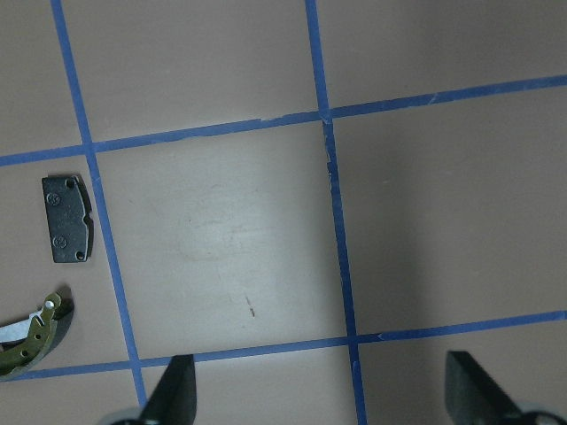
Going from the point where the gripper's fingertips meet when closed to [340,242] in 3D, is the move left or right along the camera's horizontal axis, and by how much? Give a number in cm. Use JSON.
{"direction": "right", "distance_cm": 4.4}

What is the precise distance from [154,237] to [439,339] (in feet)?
1.048

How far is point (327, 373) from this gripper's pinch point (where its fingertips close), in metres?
0.312

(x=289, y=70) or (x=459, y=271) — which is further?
(x=459, y=271)

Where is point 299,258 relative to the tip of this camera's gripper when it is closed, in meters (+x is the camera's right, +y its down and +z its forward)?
(0.002, -0.011, 0.266)

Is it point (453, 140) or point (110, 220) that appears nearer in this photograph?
point (453, 140)

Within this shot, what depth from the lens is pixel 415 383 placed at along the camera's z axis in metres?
0.447

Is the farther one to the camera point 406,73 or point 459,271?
point 459,271

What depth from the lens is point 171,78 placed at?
1.306 ft

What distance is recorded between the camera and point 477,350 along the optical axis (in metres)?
0.437

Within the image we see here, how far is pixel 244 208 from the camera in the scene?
418 millimetres

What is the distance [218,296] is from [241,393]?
0.116 m

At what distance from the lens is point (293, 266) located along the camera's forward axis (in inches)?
16.84

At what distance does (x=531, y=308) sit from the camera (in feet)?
1.401

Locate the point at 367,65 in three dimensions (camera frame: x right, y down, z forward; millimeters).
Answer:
(77, -141, 390)

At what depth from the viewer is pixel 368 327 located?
1.433 feet

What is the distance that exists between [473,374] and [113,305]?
402 millimetres

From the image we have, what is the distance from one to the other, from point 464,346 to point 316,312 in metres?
0.162

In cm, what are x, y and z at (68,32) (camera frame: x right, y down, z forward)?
(-20.9, -17.5, 39.4)

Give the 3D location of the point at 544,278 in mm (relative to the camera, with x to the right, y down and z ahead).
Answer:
(265, 66, 421)

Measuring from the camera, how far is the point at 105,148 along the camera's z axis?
0.412 metres

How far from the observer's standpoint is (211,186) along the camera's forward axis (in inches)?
16.36

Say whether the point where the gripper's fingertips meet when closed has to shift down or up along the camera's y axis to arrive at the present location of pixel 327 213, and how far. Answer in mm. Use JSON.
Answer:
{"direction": "up", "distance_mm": 58}

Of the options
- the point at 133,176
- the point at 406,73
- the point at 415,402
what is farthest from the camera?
the point at 415,402

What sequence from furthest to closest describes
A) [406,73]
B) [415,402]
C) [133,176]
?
[415,402] > [133,176] > [406,73]

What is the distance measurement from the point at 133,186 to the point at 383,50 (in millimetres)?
279

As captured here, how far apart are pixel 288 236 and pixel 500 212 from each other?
0.213 meters
